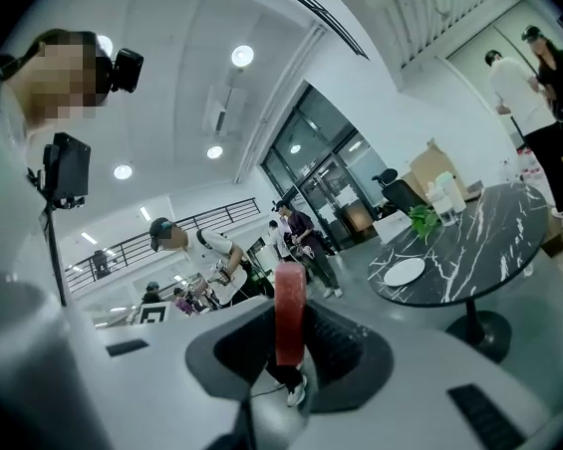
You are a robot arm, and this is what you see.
Operator: distance from camera to the surface at 282,157 in cm? Return JSON.
Robot: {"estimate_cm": 513}
Operator: Which one is more in the foreground, the surface at 397,246 or the plate? Return JSON.
Robot: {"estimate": "plate"}
